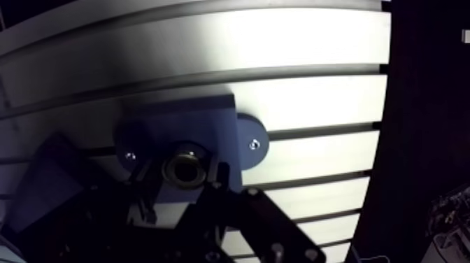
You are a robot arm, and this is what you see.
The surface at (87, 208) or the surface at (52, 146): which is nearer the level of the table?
It's the surface at (52, 146).
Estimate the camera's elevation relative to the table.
It's 18.0 centimeters up.
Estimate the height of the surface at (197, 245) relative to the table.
It's 12.0 centimeters up.
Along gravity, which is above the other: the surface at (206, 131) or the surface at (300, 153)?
The surface at (206, 131) is higher.
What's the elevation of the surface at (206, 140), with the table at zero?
Its height is 2.5 centimeters.
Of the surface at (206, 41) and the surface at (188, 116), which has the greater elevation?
The surface at (188, 116) is higher.
